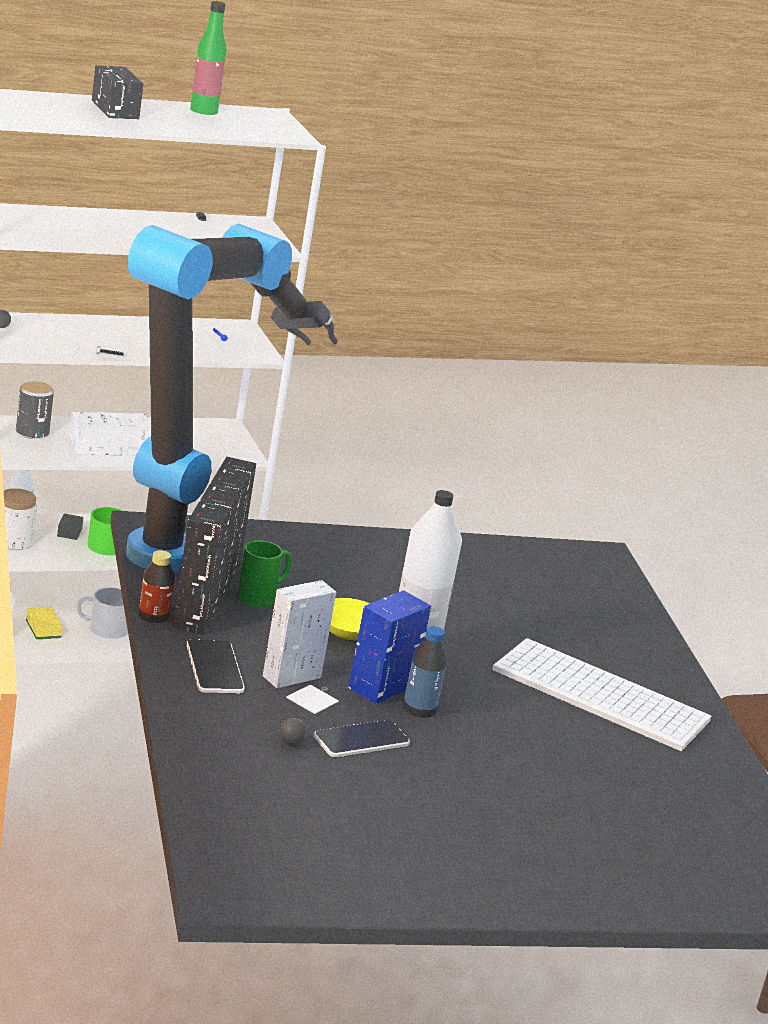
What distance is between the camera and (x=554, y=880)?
3.05 meters

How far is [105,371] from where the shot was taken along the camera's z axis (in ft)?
20.59

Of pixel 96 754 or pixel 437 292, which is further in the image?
pixel 437 292

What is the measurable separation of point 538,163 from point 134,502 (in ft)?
6.34

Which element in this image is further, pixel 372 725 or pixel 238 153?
pixel 238 153

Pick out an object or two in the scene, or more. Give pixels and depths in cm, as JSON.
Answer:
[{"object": "bottle", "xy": [157, 589], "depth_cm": 350.4}, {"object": "box", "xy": [299, 633], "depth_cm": 338.1}]

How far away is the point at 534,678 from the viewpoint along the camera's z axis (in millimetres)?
3553

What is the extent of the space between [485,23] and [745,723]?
299.0 cm

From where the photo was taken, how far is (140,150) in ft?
20.22

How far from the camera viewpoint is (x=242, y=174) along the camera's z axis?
20.690 feet

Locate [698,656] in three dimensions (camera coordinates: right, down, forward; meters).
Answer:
(0.798, 0.367, 5.278)

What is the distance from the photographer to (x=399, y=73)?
632.5 cm

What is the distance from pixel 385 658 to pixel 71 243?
4.472 feet

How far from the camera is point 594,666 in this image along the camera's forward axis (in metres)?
3.66

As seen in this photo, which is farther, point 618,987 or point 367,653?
point 618,987

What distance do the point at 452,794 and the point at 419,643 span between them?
31.9cm

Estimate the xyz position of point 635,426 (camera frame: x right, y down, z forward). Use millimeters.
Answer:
(798, -271, 6597)

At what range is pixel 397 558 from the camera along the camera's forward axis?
3.90m
